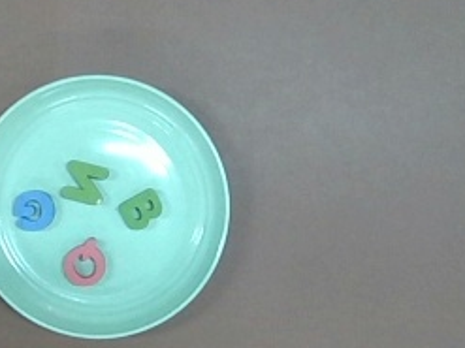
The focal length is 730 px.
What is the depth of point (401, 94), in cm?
55.9
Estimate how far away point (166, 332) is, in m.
0.59
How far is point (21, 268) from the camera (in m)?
0.57
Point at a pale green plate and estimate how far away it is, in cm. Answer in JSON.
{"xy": [96, 198], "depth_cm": 56.9}
